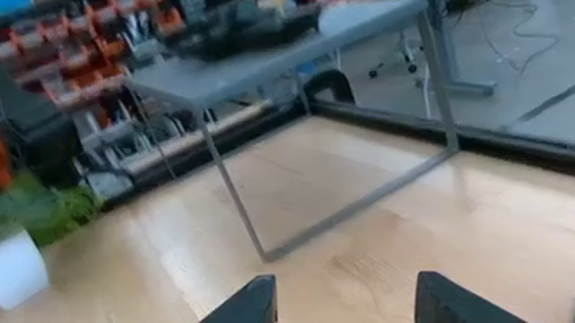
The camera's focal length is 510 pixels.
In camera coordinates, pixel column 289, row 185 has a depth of 56.9 centimetres.
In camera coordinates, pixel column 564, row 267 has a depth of 31.2 centimetres.
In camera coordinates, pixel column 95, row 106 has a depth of 210.0 centimetres.
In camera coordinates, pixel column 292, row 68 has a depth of 41.7 centimetres.
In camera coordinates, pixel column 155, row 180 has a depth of 70.7 centimetres.
